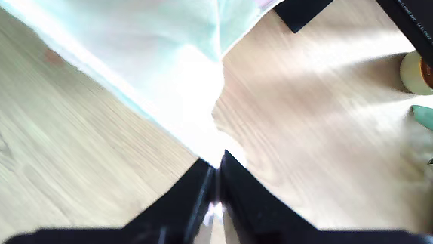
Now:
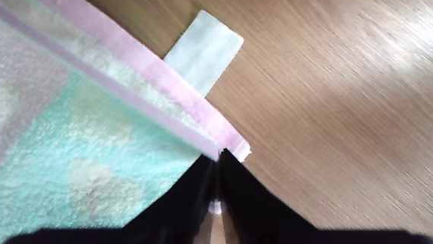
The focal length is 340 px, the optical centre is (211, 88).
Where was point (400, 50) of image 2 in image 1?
[319, 63]
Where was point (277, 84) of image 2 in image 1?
[263, 72]
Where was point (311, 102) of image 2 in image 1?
[276, 81]
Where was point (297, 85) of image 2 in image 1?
[271, 73]
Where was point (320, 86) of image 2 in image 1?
[281, 75]
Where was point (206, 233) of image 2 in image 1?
on the gripper
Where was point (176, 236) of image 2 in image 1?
on the gripper
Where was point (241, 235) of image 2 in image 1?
on the gripper
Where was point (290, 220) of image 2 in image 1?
on the gripper
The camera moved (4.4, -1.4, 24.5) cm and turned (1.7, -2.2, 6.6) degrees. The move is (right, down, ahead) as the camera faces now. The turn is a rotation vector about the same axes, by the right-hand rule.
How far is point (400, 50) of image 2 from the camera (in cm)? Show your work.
Match in image 1: (319, 63)
Lens distortion: small
With the camera's turn undone = (319, 63) rotated by (-1.7, 2.2, -6.6) degrees = (330, 60)
Shift in x = 330 - 400 = -70 px
Pixels from centre = 330 - 211 = 119 px
Depth = (focal length * move right - pixels from centre * move ahead) / shift = (340 * 4.4 - 119 * 24.5) / (-70) = (1496 - 2915.5) / (-70) = -1419.5 / (-70) = 20.3 cm
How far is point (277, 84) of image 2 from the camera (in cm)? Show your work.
Match in image 1: (263, 72)
Lens distortion: small
With the camera's turn undone = (263, 72) rotated by (-1.7, 2.2, -6.6) degrees = (275, 75)
Shift in y = 75 - 84 = -9 px, too small to triangulate
Estimated depth ~ 18.6 cm
